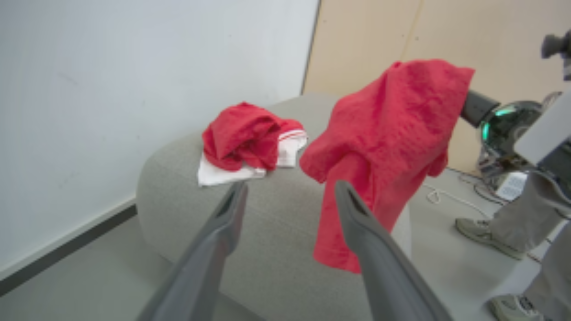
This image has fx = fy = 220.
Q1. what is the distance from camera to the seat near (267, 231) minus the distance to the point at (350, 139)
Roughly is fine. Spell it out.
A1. Fifteen centimetres.

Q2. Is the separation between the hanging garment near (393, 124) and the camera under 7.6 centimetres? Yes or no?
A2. No.

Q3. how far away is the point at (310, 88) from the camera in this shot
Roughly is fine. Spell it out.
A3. One hundred fifty-five centimetres.

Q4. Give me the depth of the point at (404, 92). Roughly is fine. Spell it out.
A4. Nineteen centimetres.

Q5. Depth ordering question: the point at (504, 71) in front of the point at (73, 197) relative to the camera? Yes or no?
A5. No.

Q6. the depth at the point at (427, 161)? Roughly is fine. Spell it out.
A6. Nineteen centimetres.

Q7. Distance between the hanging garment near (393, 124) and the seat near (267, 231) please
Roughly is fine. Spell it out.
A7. Twenty-five centimetres.

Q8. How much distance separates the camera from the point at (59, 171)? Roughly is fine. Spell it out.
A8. Forty-eight centimetres.

